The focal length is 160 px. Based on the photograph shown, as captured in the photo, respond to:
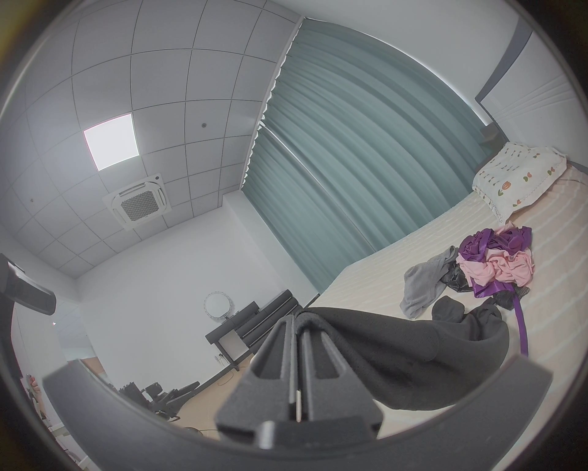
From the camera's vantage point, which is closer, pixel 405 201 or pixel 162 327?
pixel 405 201

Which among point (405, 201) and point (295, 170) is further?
point (295, 170)

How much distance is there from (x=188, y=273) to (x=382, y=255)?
309.9 cm

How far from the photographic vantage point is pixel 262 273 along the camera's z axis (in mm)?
3116

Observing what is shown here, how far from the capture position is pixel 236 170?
2.897m

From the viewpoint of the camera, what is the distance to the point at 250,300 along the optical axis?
2.824 metres

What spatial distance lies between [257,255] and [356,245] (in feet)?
6.463

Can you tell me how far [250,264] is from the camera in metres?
3.117

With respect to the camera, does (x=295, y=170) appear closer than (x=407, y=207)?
No

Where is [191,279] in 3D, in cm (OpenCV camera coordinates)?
(-189.2, 80.6, 259.0)

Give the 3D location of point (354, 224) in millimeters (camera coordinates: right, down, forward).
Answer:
(760, -145, 1890)

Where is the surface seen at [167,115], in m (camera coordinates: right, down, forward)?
(-1.436, -1.366, 1.214)

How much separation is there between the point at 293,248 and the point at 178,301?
2.365 meters

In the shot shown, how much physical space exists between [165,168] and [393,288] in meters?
2.841

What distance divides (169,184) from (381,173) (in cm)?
290.4

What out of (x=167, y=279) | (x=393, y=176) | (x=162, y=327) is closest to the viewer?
(x=393, y=176)

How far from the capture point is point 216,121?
175.0cm

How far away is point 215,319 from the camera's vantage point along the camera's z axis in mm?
2441

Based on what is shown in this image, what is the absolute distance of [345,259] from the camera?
7.329ft

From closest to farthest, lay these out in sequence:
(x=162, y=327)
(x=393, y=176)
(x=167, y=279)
(x=393, y=176) → (x=162, y=327) → (x=167, y=279)

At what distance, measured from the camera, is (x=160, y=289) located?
2.280 meters

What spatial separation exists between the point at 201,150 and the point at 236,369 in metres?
3.569

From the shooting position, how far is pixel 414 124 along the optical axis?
99.4 cm
